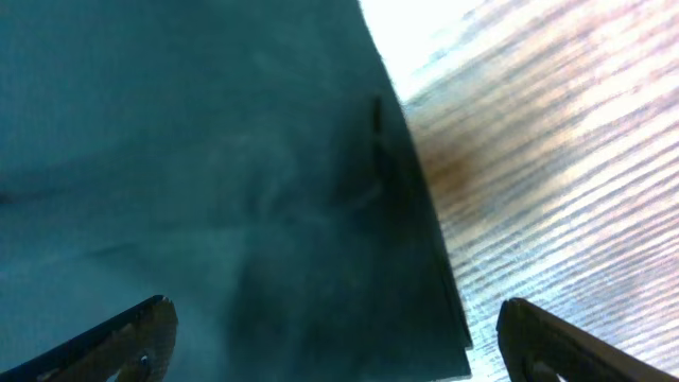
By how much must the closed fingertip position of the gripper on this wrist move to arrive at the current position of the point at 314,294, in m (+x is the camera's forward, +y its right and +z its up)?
(0.046, -0.009, -0.008)

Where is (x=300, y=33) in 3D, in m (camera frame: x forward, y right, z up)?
(0.122, -0.013, 0.056)

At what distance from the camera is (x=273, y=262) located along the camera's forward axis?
0.461ft

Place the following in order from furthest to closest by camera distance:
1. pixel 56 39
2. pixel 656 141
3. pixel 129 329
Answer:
1. pixel 56 39
2. pixel 656 141
3. pixel 129 329

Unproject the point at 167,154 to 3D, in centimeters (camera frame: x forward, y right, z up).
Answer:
(13.9, -6.9, 1.4)

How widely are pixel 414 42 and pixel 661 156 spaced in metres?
0.089

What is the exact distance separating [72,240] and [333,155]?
0.126 metres

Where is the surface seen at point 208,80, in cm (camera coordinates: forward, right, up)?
(13.1, -4.9, 4.2)

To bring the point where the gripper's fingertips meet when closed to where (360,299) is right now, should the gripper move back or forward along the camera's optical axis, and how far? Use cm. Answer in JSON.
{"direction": "forward", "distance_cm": 4.3}

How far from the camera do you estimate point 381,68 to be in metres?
0.120

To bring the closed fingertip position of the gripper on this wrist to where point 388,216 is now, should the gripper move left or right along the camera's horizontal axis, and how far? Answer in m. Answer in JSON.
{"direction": "right", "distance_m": 0.020}

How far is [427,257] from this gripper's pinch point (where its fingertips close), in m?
0.050

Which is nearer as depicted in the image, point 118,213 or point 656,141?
point 656,141

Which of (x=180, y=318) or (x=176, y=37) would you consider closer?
(x=176, y=37)

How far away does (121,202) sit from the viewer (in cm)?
14.6

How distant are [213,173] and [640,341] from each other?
0.171 m

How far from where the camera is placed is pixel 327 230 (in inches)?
5.29

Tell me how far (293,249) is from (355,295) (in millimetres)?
31

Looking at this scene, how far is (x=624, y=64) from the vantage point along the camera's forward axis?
0.108 meters

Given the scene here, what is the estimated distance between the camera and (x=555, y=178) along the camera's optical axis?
0.118m

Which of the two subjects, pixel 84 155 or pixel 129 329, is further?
pixel 84 155

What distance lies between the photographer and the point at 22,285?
6.45 inches

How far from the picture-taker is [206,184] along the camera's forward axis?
0.139 meters

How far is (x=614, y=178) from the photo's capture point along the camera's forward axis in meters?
0.115

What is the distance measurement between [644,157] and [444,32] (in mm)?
78

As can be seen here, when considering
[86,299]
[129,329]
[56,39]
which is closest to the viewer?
[129,329]

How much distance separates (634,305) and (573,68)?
8.6 centimetres
